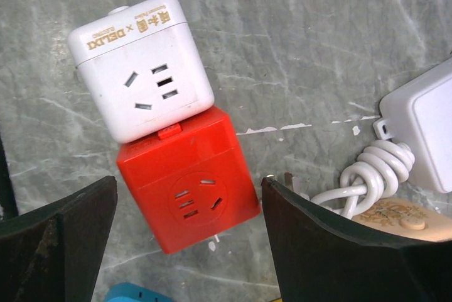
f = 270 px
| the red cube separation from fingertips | 0.9 inches. |
